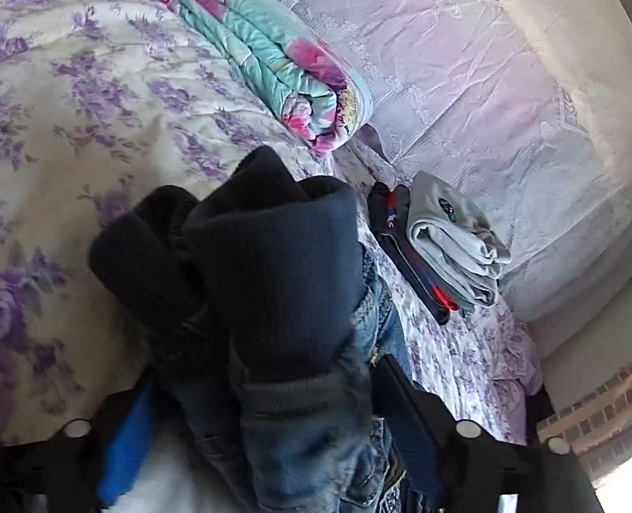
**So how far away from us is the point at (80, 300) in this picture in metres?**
0.096

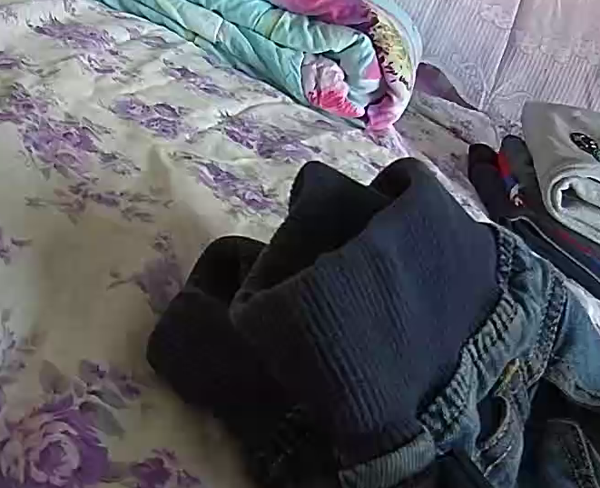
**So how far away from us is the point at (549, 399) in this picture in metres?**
0.154

